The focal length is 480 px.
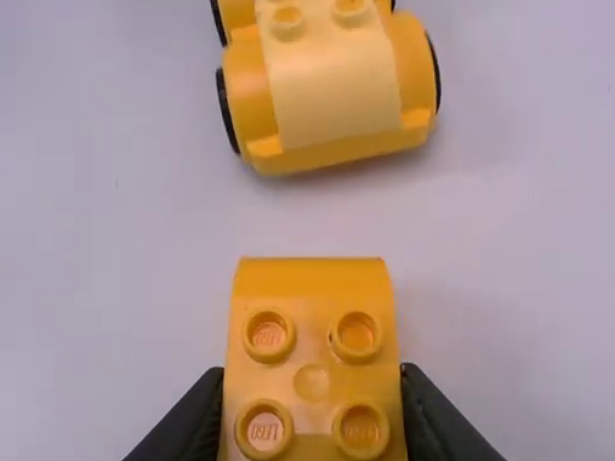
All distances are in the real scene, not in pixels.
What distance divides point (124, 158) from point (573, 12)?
0.165 m

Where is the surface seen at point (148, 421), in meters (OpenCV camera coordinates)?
(-0.038, 0.046, 0.115)

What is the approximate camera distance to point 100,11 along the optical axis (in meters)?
0.195

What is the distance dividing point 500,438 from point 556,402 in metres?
0.016

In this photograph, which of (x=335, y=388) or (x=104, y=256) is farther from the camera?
(x=104, y=256)

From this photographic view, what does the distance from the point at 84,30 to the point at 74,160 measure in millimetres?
68

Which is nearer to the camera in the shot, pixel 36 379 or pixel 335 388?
pixel 335 388

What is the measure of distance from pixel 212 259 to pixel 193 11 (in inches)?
4.41

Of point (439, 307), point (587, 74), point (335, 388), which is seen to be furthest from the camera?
point (587, 74)

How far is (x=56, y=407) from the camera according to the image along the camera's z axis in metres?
0.119

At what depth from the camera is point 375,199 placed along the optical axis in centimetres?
13.8

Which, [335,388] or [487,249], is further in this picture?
[487,249]

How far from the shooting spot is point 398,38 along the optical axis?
0.118 m

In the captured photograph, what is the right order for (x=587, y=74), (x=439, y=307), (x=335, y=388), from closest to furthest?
(x=335, y=388)
(x=439, y=307)
(x=587, y=74)

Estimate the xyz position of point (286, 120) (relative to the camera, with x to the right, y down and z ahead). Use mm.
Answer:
(-5, -27, 118)

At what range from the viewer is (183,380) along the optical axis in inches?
4.68

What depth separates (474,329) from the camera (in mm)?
117

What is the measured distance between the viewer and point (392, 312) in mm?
91

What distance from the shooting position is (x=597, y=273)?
12.1 cm

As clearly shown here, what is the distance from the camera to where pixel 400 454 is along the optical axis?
0.262 feet

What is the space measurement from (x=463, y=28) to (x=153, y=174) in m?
0.120

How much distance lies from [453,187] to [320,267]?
0.191 ft

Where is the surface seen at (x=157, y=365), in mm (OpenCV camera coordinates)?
(-38, 34, 121)
